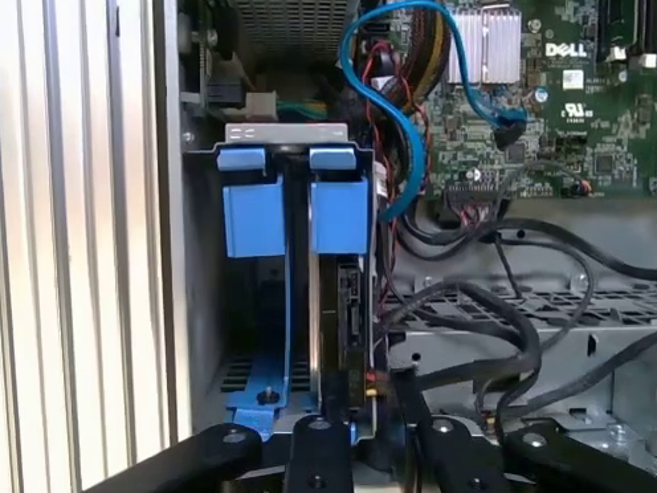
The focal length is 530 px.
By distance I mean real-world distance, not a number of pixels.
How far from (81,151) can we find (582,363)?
0.32 m

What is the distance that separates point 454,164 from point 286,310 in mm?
157

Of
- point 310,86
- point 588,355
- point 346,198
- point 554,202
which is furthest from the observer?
point 554,202

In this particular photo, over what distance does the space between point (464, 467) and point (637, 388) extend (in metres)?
0.20

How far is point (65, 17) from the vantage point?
323 millimetres

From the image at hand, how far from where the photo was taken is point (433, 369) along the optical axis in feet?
0.85

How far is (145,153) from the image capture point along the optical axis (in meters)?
0.34

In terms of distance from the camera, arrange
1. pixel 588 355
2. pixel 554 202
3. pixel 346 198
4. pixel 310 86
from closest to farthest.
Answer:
1. pixel 346 198
2. pixel 588 355
3. pixel 310 86
4. pixel 554 202

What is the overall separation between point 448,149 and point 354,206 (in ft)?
0.51

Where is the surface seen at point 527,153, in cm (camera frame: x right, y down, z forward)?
(12.6, -5.9, 33.1)

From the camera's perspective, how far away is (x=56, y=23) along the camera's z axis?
323 millimetres

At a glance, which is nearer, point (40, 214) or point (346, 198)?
point (346, 198)

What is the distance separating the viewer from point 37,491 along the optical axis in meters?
0.35

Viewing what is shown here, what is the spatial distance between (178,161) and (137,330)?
20.4 centimetres

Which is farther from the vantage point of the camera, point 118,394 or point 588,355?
point 118,394

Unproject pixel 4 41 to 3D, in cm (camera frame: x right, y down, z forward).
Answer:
(-20.3, -12.8, 32.1)

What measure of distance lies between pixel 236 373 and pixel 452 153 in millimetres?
185

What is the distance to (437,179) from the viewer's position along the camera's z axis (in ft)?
1.08

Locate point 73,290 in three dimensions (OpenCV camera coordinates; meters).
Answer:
(-0.166, 0.029, 0.341)

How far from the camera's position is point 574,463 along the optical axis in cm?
9.3

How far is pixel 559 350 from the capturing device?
26.4cm

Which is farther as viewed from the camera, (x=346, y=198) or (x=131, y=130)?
(x=131, y=130)

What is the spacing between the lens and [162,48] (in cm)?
17.1
